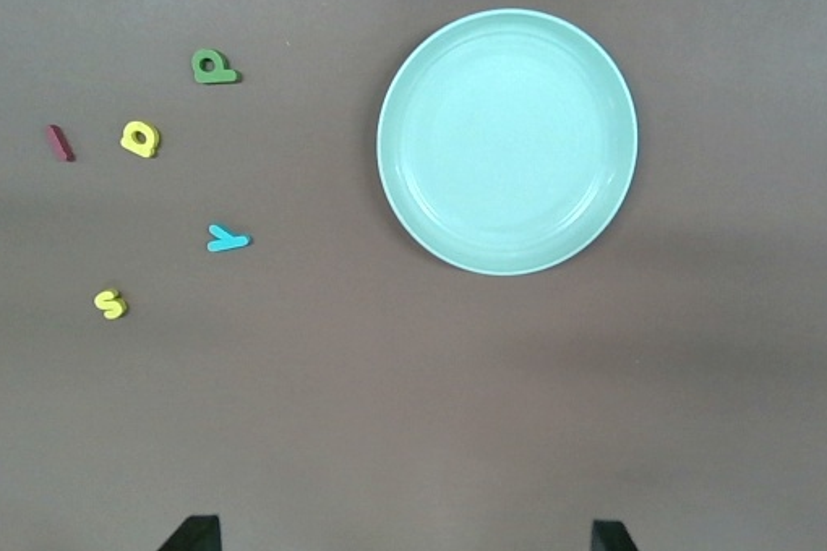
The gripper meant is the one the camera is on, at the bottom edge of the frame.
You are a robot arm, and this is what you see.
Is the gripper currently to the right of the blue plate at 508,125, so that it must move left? No.
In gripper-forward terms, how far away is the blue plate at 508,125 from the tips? About 348mm.
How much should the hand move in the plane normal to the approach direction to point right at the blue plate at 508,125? 57mm right; 162mm up.
